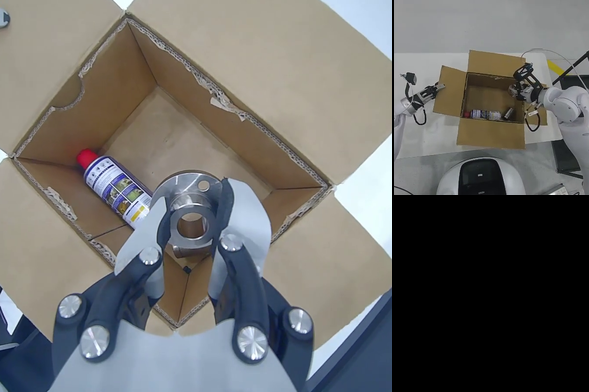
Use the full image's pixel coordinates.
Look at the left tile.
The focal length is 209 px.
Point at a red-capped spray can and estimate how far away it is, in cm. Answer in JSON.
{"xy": [115, 187], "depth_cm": 33.5}
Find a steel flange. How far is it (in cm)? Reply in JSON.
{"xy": [184, 189], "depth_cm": 13.5}
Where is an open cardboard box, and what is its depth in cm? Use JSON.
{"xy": [281, 120], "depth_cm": 21.0}
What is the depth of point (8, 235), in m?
0.250
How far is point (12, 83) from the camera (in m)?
0.247
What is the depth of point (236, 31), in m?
0.208
